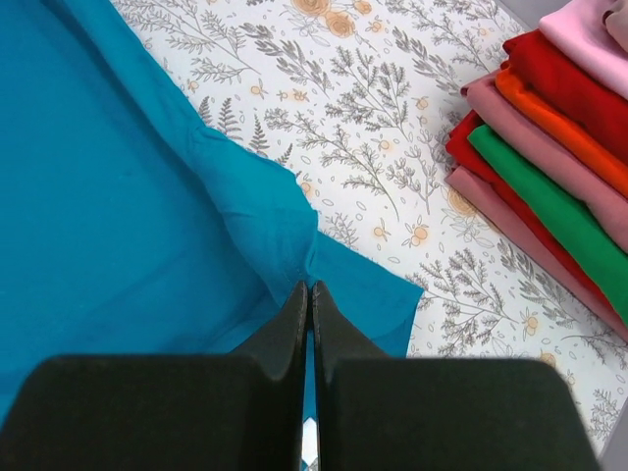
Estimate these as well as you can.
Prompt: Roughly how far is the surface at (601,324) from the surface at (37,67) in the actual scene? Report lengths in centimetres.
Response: 57.4 centimeters

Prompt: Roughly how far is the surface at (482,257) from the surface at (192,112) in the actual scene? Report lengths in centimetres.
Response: 29.5 centimeters

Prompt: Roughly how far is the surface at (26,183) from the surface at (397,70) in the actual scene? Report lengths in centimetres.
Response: 35.8 centimeters

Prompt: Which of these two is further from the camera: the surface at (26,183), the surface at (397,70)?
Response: The surface at (397,70)

